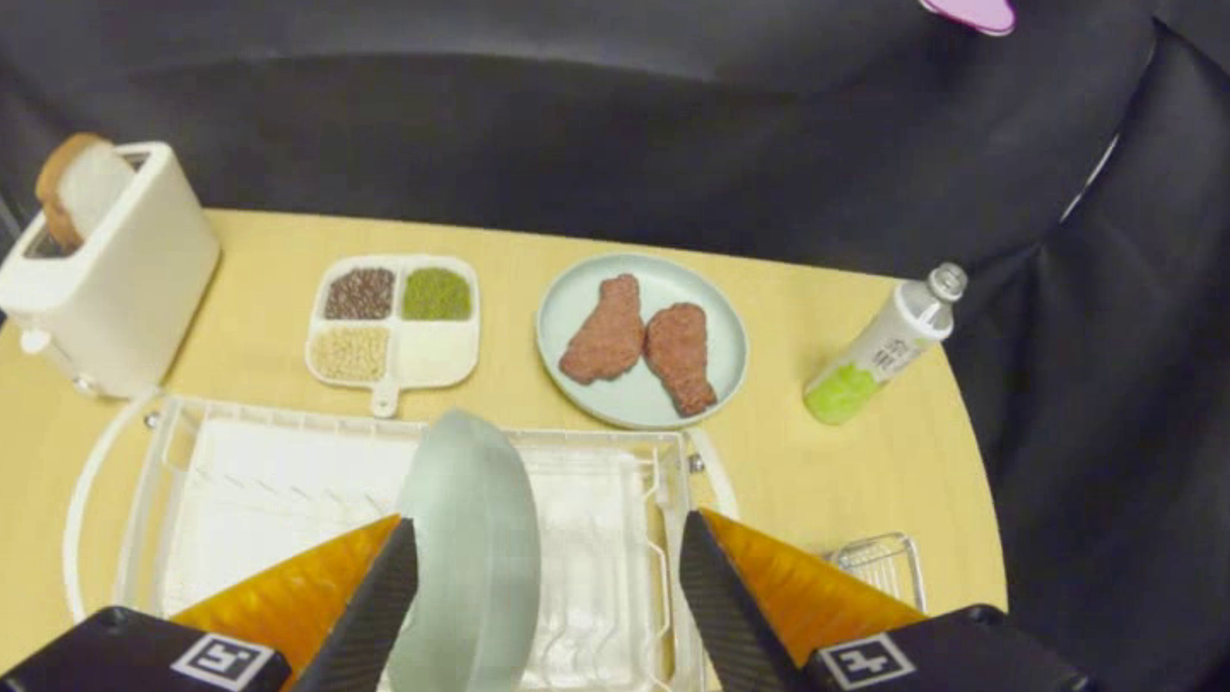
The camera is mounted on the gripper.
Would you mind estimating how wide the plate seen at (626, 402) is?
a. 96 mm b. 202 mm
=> b.
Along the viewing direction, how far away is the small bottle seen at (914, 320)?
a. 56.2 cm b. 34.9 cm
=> b.
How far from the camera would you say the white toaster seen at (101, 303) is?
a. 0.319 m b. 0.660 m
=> a.
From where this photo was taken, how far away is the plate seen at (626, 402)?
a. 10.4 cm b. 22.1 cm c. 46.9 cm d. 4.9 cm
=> c.
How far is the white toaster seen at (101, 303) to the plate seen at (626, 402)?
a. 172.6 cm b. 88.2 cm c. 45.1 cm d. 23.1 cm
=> c.
